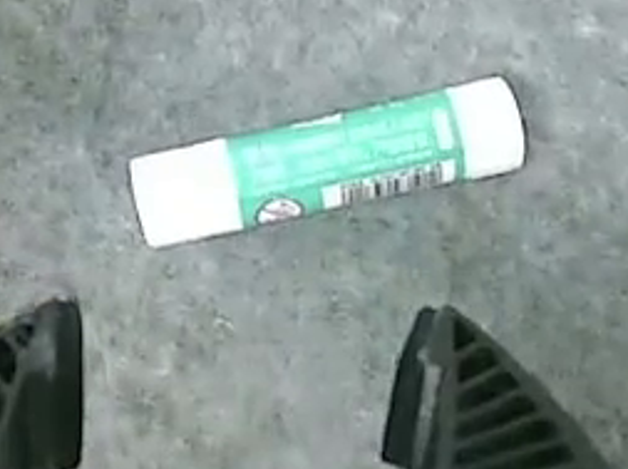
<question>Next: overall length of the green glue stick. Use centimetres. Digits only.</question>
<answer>8.4</answer>
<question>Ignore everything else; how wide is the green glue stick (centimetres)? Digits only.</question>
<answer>2.0</answer>
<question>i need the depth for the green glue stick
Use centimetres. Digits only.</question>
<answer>23.5</answer>
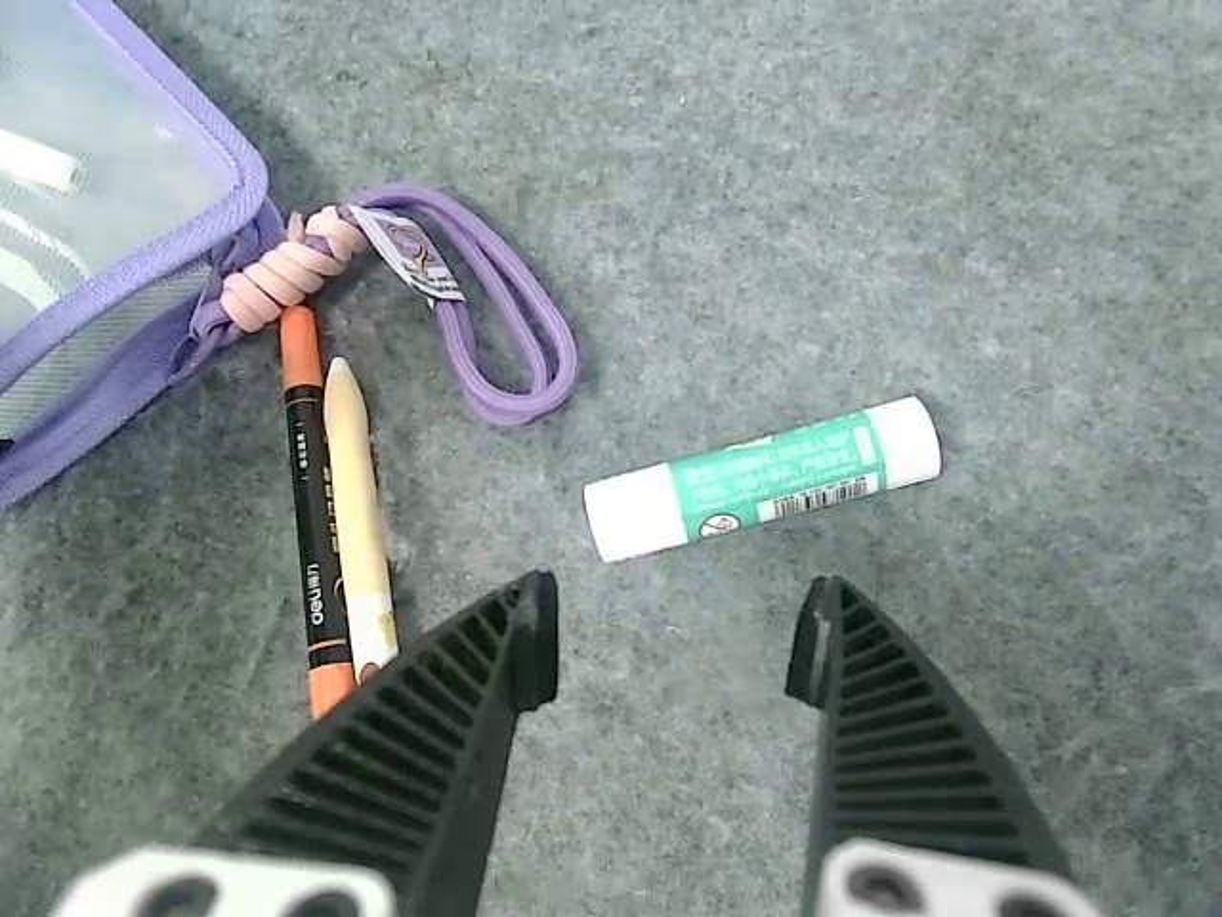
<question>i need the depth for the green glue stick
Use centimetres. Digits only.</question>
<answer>20.0</answer>
